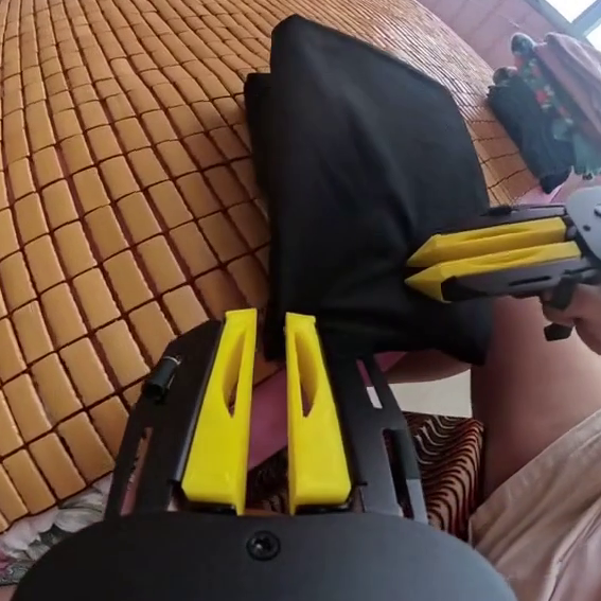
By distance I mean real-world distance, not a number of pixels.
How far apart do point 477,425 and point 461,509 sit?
10.1cm

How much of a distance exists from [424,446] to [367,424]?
0.285 meters

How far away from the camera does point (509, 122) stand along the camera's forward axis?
54.1 cm

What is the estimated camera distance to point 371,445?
0.231ft

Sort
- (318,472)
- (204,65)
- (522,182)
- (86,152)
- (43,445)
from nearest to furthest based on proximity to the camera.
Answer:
(318,472)
(43,445)
(86,152)
(204,65)
(522,182)

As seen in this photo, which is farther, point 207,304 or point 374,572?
point 207,304

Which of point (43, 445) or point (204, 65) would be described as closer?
point (43, 445)

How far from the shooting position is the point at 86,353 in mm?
161

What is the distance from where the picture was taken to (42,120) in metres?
0.183

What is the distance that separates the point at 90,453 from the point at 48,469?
3.4 centimetres

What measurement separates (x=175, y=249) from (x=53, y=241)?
95 millimetres

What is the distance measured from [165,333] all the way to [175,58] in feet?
1.064

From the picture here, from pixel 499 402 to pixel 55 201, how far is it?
0.491 m

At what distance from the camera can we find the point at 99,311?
0.172 m

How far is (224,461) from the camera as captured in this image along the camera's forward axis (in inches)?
2.51

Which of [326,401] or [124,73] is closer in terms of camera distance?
[326,401]

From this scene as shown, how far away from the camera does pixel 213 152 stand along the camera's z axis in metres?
0.242

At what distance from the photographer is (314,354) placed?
0.325 ft

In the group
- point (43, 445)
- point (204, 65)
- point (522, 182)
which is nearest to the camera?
point (43, 445)

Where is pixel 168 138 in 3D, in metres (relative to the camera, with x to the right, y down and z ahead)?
(-0.116, -0.146, 0.228)

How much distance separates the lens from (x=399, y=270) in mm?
205

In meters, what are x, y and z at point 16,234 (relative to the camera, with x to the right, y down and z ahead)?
(-0.211, -0.052, 0.157)

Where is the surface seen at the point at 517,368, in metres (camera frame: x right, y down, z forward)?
(0.269, 0.080, 0.309)
